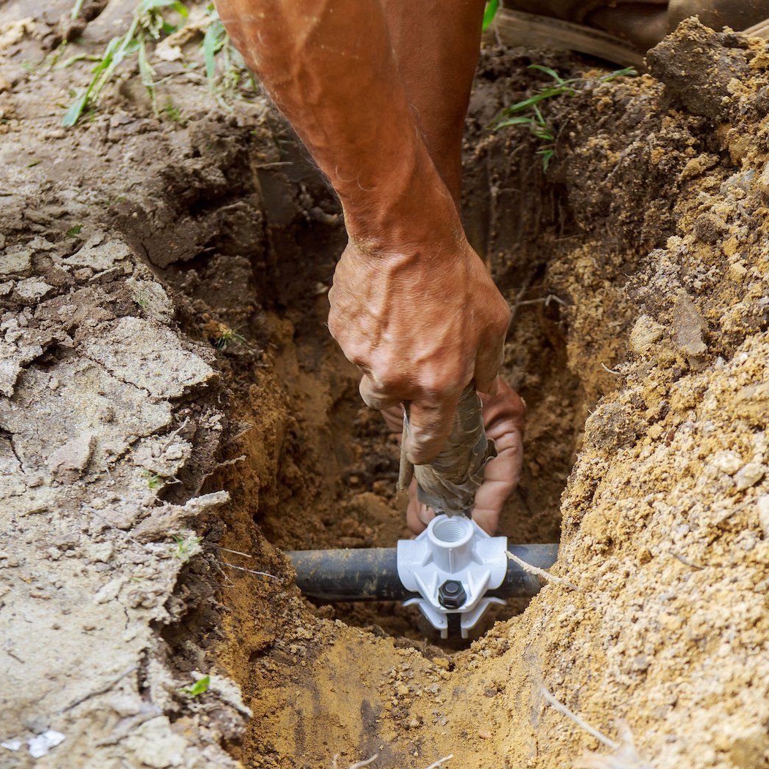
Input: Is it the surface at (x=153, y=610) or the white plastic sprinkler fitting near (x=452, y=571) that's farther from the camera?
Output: the white plastic sprinkler fitting near (x=452, y=571)
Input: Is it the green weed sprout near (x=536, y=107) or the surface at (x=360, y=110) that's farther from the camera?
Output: the green weed sprout near (x=536, y=107)
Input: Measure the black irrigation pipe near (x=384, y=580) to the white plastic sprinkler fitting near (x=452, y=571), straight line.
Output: 4.5 cm
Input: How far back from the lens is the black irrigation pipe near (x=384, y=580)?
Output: 84.6 cm
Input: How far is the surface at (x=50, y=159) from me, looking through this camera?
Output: 89.3 cm
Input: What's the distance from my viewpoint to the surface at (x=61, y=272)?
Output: 80.1 cm
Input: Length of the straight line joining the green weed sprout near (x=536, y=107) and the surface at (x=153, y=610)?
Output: 49.4 cm
